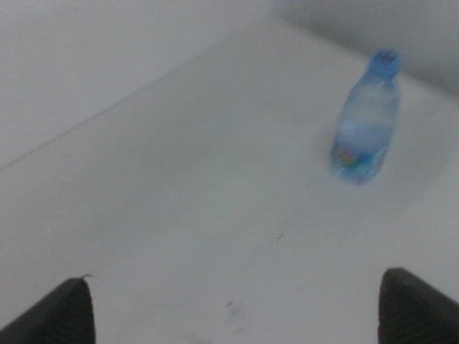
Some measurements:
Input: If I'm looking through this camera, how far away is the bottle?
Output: 512 mm.
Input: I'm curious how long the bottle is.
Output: 164 mm.
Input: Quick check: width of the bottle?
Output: 58 mm.
